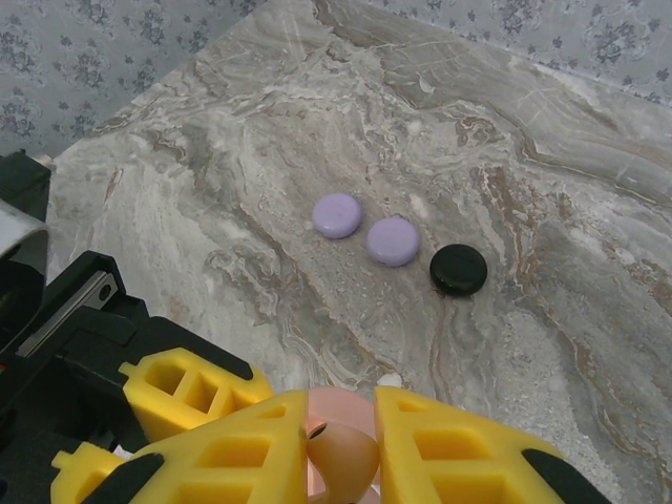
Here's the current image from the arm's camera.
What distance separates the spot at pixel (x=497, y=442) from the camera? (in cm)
6.5 cm
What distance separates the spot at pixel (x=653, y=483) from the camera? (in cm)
27.7 cm
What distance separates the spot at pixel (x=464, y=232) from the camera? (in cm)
39.5 cm
